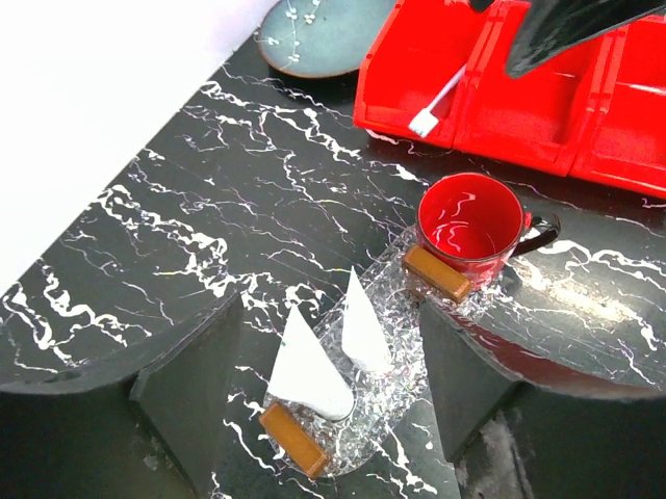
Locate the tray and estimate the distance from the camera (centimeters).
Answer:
(390,400), 30.9 centimeters

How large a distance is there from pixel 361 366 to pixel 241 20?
1.850ft

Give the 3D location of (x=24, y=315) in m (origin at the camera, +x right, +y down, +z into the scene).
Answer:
(-0.368, 0.074, 0.476)

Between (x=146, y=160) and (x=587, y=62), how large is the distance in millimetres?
572

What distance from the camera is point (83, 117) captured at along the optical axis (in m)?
0.485

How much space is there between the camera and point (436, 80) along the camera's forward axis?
20.87 inches

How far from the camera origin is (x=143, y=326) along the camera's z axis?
445mm

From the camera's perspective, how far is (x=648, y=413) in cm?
4.5

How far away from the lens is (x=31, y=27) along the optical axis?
1.330 feet

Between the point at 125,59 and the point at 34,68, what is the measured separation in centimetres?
10.2

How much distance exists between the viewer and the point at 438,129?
44.6cm

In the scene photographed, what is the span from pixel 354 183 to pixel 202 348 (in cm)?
39.6

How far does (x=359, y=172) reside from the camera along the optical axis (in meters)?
0.488

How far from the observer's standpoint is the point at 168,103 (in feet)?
1.874

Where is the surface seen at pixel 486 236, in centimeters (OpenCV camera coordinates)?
(15.4, -1.7, 40.9)

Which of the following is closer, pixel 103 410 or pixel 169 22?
pixel 103 410

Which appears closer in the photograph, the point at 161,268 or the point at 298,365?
the point at 298,365

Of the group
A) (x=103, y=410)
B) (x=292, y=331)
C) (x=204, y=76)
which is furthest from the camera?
(x=204, y=76)
